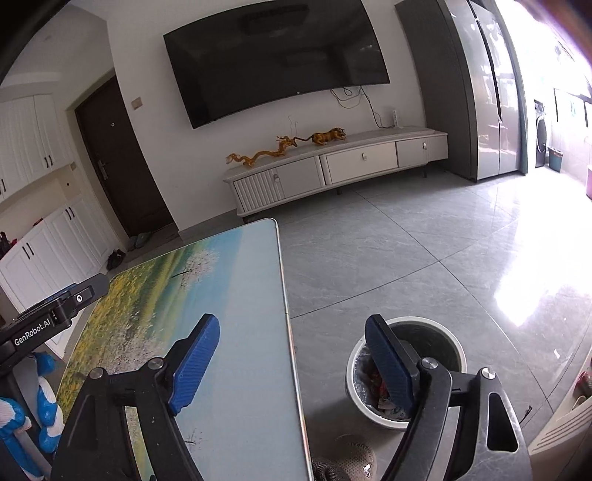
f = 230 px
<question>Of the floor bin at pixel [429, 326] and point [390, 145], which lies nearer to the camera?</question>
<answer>The floor bin at pixel [429, 326] is closer.</answer>
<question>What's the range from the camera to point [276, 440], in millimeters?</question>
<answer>The camera is 170 millimeters from point [276, 440].</answer>
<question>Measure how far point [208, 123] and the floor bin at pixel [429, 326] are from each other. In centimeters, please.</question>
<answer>~171.4 centimeters</answer>
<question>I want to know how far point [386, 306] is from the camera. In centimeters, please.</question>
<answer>Roughly 79.6 centimeters.</answer>
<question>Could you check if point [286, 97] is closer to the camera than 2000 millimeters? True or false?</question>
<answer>true</answer>
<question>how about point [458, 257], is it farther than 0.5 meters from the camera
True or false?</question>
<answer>true</answer>
